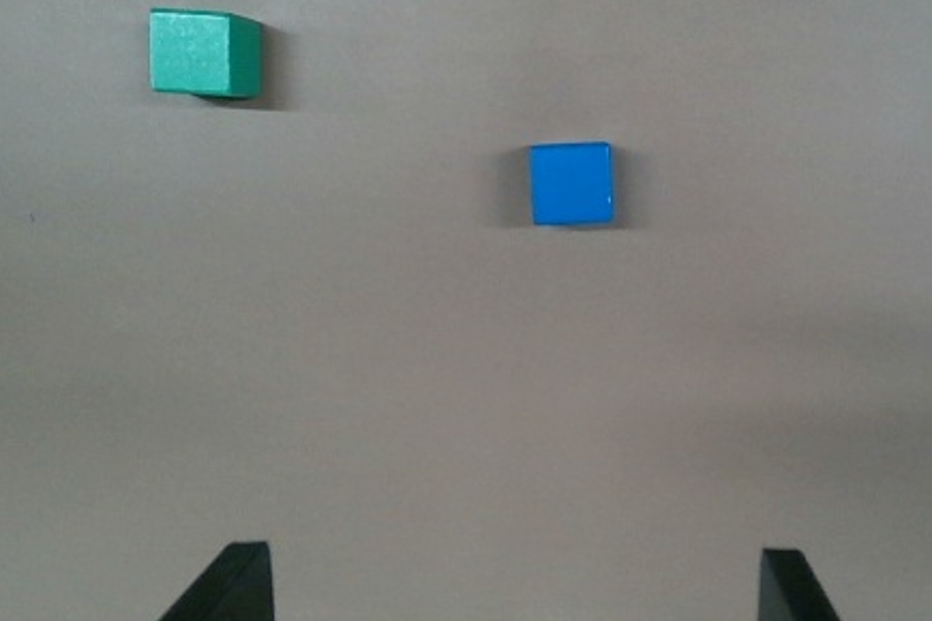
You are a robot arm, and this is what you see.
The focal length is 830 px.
<question>Would a 0.025 meters slot accommodate the block at (204, 50) widthwise?
A: Yes
B: No</question>
<answer>B</answer>
